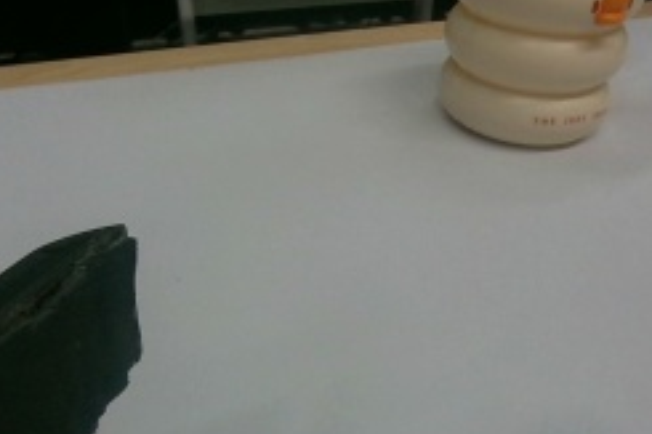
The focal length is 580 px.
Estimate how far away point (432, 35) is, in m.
0.535
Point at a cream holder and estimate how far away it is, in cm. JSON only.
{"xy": [533, 25], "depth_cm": 29.0}
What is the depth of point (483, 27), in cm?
30.6
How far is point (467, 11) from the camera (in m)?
0.316
